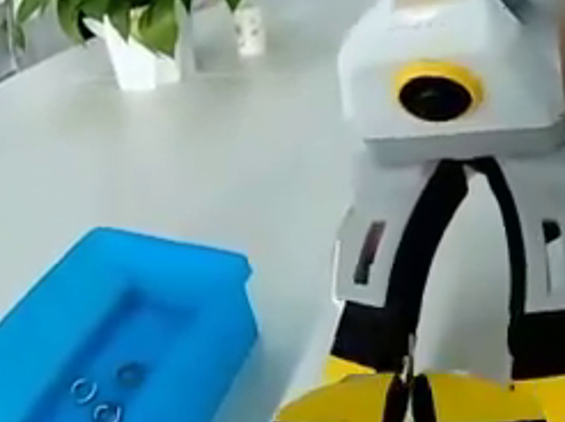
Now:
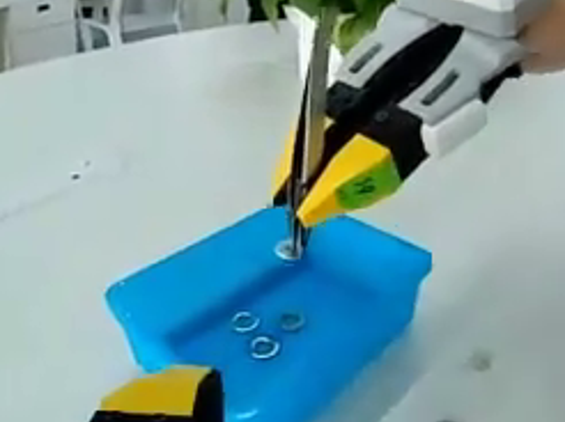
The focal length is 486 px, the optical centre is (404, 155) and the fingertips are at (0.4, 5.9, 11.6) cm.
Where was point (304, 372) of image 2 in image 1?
out of view
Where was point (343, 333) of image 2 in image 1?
[184, 368]
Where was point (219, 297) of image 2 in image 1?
[54, 370]
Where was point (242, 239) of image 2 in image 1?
[56, 297]
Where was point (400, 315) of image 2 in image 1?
[242, 326]
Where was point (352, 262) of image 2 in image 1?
[175, 285]
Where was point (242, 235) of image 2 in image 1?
[55, 292]
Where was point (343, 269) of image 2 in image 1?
[169, 296]
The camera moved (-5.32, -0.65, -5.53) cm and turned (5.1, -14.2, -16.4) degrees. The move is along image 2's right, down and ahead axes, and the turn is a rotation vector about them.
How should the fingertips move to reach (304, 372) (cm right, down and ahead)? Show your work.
In image 1: out of view, so can't triangulate
Estimated depth ≈ 20.8 cm
Right of the camera ≈ -4.7 cm
Down from the camera ≈ 10.2 cm
From the fingertips = (right, down, depth) - fingertips = (-4.7, 10.2, 20.8) - (0.4, 5.9, 11.6) = (-5.1, 4.3, 9.2) cm
Would the fingertips close on that exact spot? no
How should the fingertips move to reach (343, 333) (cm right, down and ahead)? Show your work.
In image 1: (184, 368)
Lens distortion: too large to triangulate
Estimated depth ≈ 23.3 cm
Right of the camera ≈ -3.1 cm
Down from the camera ≈ 9.0 cm
From the fingertips = (right, down, depth) - fingertips = (-3.1, 9.0, 23.3) - (0.4, 5.9, 11.6) = (-3.5, 3.1, 11.7) cm
Would the fingertips close on that exact spot? no
